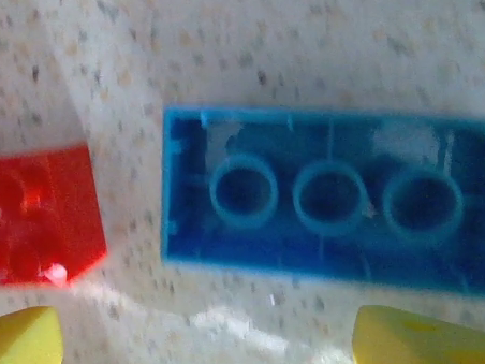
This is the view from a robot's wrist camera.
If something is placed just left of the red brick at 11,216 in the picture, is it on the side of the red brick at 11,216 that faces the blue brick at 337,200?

no

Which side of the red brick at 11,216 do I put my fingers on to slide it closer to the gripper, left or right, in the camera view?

left

